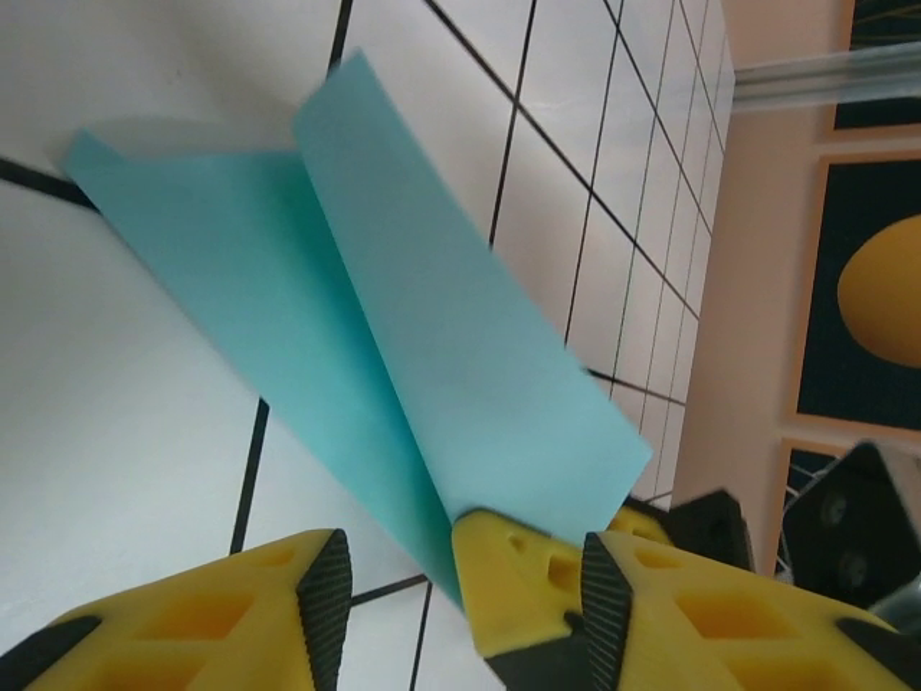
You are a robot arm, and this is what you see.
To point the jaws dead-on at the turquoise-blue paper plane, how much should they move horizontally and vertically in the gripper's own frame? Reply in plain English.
The move is 3.7 cm left and 2.5 cm up.
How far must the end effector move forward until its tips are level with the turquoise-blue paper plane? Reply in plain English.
That'd be 7.9 cm.
